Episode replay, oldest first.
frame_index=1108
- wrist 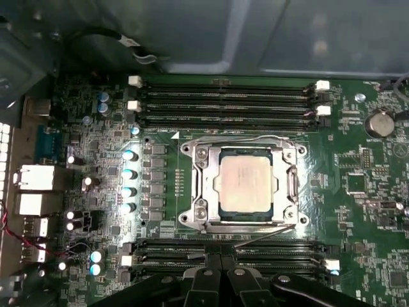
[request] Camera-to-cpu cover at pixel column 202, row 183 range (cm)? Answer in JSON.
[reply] {"estimate_cm": 19.8}
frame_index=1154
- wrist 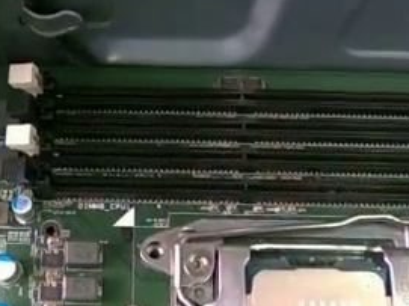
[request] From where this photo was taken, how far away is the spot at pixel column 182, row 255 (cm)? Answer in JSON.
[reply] {"estimate_cm": 17.5}
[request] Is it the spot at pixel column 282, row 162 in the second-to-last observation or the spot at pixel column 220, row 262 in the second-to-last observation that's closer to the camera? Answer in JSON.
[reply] {"estimate": "spot at pixel column 220, row 262 in the second-to-last observation"}
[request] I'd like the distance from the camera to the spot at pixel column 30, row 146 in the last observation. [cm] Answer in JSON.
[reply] {"estimate_cm": 17.0}
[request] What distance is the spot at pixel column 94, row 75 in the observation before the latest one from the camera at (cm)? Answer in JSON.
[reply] {"estimate_cm": 19.7}
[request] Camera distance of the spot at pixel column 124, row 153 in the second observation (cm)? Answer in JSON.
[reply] {"estimate_cm": 18.7}
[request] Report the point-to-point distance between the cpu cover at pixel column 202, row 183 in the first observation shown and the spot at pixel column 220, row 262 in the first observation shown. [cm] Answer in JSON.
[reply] {"estimate_cm": 7.5}
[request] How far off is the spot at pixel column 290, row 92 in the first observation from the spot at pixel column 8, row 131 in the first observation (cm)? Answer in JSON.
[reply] {"estimate_cm": 20.8}
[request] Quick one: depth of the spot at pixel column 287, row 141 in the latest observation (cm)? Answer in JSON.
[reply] {"estimate_cm": 19.6}
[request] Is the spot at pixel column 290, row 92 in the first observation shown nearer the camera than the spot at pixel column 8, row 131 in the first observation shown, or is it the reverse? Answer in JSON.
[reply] {"estimate": "spot at pixel column 8, row 131 in the first observation shown"}
